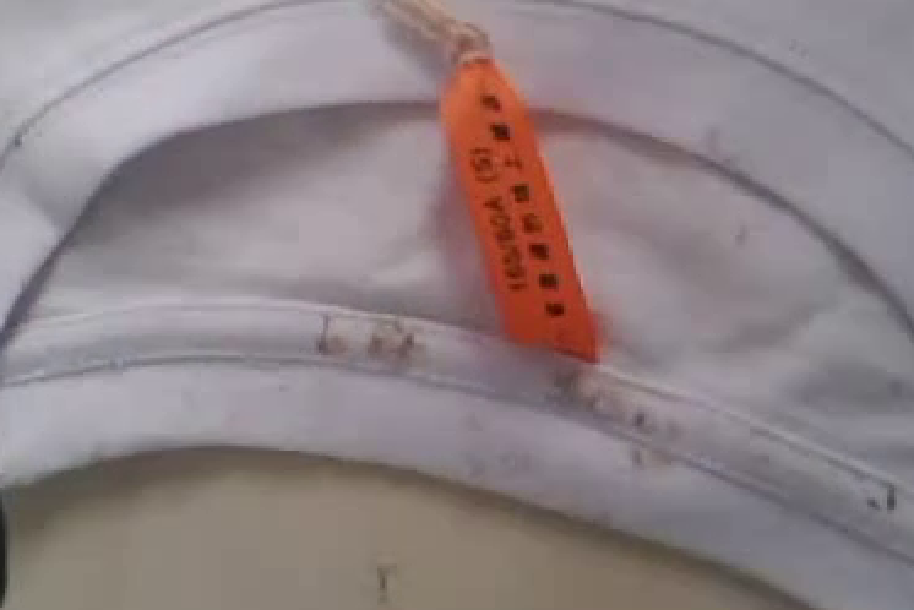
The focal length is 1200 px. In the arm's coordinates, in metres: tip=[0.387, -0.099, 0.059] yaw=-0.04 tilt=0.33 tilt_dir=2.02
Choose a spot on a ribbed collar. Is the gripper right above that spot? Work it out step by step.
Ribbed collar: at (407, 390)
Spot straight below the gripper: (535, 331)
Gap right in the picture ≈ -0.023 m
Gap up in the picture ≈ -0.013 m
Picture right, in the arm's axes = (cos(yaw), sin(yaw)) = (cos(-0.04), sin(-0.04)) = (0.999, -0.040)
Picture up, in the arm's axes = (-sin(yaw), cos(yaw)) = (0.040, 0.999)
Move = gap right · picture right + gap up · picture up = -0.023 · (0.999, -0.040) + (-0.013) · (0.040, 0.999) = (-0.023, -0.012) m
New position = tip + move = (0.387, -0.099) + (-0.023, -0.012) = (0.364, -0.111) m
Distance to move = √((-0.023)² + (-0.012)²) = 0.026 m
Lined up (within 0.02 m)? 0.026 ≥ 0.02, so no
